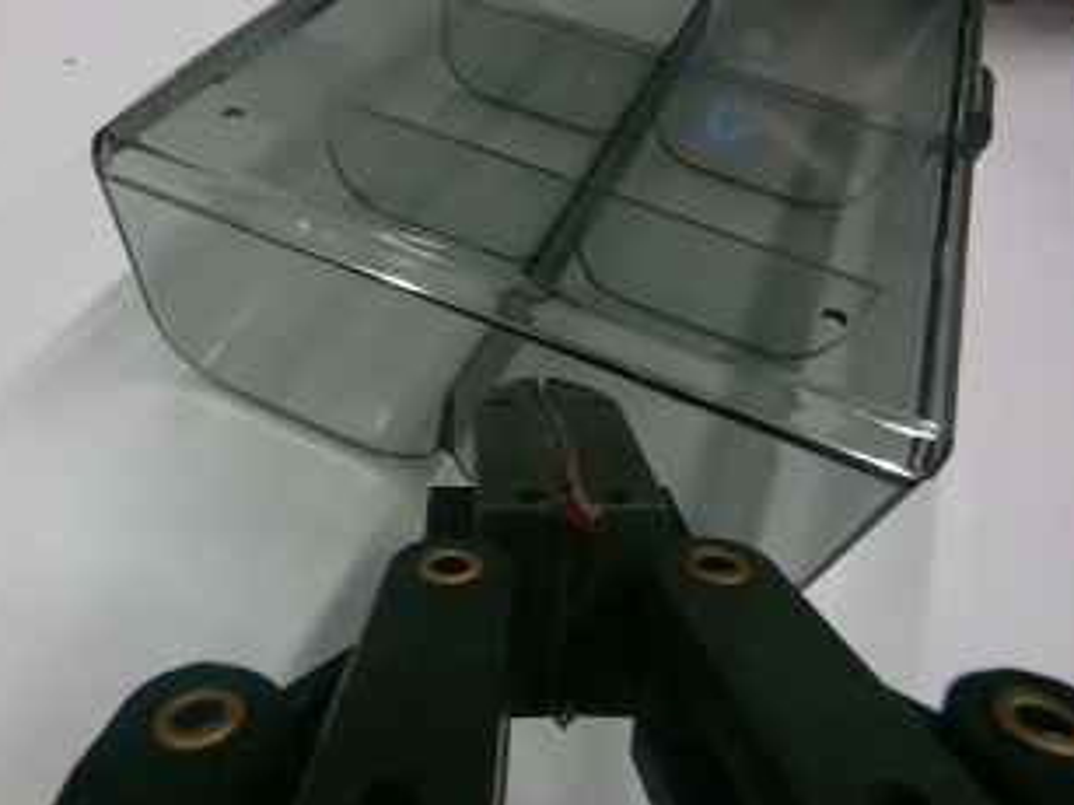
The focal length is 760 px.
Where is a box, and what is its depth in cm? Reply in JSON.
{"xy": [456, 197], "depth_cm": 18.6}
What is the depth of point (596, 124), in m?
0.21
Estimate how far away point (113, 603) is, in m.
0.12
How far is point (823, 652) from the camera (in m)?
0.06
